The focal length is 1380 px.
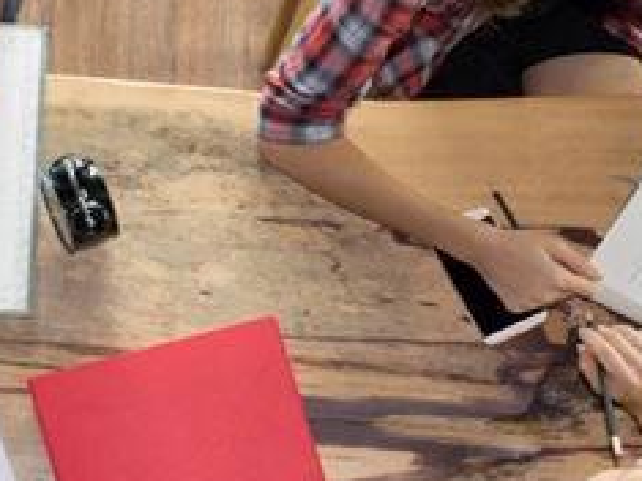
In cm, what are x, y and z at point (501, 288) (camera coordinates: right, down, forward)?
(19, 5, 143)

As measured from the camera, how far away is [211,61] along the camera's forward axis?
2.42 m

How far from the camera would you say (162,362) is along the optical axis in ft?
4.61

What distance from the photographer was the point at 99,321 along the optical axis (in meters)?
1.42

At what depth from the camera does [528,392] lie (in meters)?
1.44

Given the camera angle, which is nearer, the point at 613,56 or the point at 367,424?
the point at 367,424

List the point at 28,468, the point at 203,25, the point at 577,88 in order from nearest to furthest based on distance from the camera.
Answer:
the point at 28,468
the point at 577,88
the point at 203,25

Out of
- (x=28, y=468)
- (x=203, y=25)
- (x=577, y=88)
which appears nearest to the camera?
(x=28, y=468)

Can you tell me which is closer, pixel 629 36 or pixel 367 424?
pixel 367 424

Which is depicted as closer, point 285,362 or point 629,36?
point 285,362

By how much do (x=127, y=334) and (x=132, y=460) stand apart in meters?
0.13

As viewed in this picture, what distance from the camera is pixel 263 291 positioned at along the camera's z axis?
56.7 inches

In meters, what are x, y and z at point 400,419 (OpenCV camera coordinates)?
(0.08, 0.18, 1.42)

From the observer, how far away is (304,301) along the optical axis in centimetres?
144

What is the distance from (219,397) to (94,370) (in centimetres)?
13

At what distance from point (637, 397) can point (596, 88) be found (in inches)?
19.0

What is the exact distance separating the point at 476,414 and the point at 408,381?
8 cm

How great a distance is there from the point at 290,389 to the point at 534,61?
590 millimetres

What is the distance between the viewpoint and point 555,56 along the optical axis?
1741 mm

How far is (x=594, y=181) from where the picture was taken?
149 cm

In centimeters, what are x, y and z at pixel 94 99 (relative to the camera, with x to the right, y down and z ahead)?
(-24, -15, 147)

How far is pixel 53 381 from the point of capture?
1.39m

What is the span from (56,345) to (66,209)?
5.5 inches
